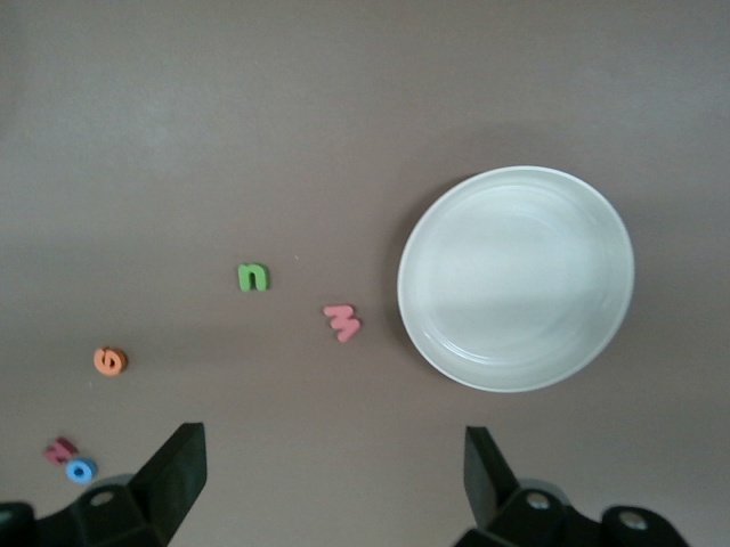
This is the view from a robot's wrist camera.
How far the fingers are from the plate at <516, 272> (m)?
0.274 meters
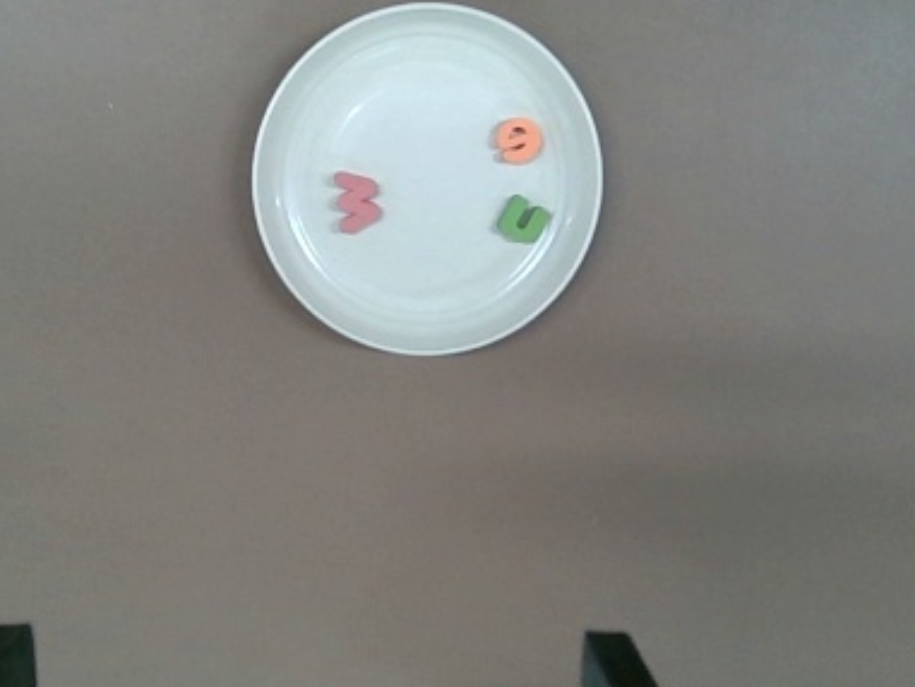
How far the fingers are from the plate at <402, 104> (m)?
0.414 meters
